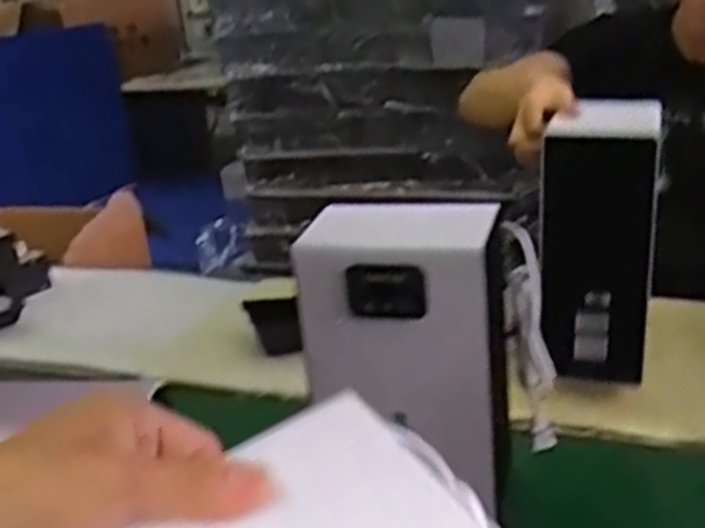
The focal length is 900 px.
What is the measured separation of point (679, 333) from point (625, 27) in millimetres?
585

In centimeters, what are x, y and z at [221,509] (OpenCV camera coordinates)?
(-5.1, 9.6, 34.7)

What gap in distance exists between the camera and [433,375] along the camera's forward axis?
0.969m

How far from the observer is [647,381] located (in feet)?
4.047

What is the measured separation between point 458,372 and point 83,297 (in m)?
1.052

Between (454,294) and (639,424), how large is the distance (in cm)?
41.1

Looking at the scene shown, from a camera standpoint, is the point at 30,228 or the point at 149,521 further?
the point at 30,228

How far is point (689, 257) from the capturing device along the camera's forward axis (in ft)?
5.277

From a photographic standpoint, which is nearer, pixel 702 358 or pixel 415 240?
pixel 415 240

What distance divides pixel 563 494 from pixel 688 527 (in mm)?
138

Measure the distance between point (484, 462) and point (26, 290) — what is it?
1147mm

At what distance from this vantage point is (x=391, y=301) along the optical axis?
946 millimetres

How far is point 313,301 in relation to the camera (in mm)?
962

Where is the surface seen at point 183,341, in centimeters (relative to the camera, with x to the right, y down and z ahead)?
(-32.3, 14.9, 170.9)

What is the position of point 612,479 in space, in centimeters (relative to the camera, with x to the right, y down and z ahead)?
(28.6, 23.8, 99.1)

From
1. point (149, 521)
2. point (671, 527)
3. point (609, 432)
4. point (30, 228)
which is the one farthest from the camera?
point (30, 228)

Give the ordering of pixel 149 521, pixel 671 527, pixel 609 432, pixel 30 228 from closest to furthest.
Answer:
pixel 149 521
pixel 671 527
pixel 609 432
pixel 30 228

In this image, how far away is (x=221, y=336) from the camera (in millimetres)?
1682

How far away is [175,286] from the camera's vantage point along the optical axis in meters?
1.777

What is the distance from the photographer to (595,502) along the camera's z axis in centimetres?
98.0

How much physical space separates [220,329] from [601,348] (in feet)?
2.490

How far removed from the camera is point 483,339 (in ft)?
3.101

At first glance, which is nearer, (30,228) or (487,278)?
(487,278)
